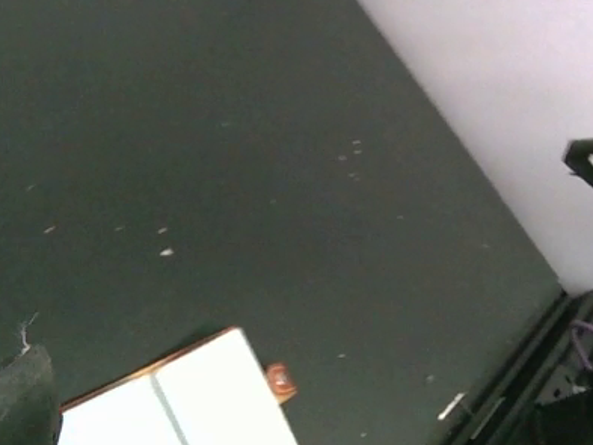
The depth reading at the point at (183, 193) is 46.1 centimeters.
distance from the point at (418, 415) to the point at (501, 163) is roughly 45.5 centimeters
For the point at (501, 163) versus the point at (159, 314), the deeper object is the point at (501, 163).
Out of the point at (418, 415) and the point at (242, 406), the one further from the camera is the point at (418, 415).
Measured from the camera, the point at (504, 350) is 60.6 centimeters away.
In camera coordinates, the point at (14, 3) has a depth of 45.7 centimeters.
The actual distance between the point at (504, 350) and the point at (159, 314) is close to 37.5 centimeters.
